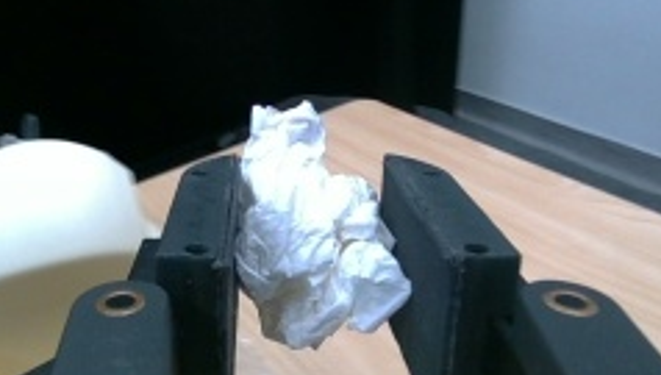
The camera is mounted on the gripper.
- the point at (556, 295) distance to camera: 7.6 cm
- the crumpled white paper ball at (309, 231) vs the point at (623, 229) closest: the crumpled white paper ball at (309, 231)
- the point at (381, 26) vs the point at (165, 126) farther: the point at (381, 26)
- the point at (298, 151) distance to camera: 10.9 cm
- Euclidean distance the point at (215, 101) to the crumpled white paper ball at (309, 231): 128.6 cm
- the point at (376, 173) distance to camera: 64.3 cm
- the point at (215, 101) distance from viewpoint: 133.5 cm
- the point at (556, 295) / the point at (623, 229) distance: 50.7 cm
